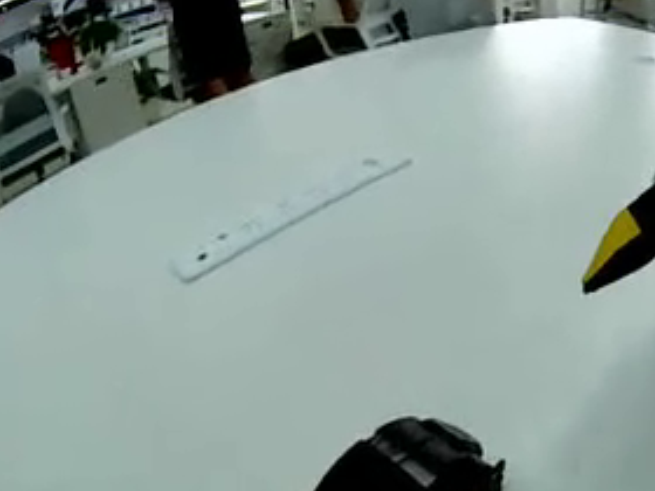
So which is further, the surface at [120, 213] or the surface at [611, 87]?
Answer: the surface at [611, 87]
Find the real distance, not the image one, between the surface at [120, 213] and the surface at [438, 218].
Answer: 16.5 in
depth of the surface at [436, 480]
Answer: 6.3 in
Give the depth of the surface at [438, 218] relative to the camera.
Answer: 17.9 in
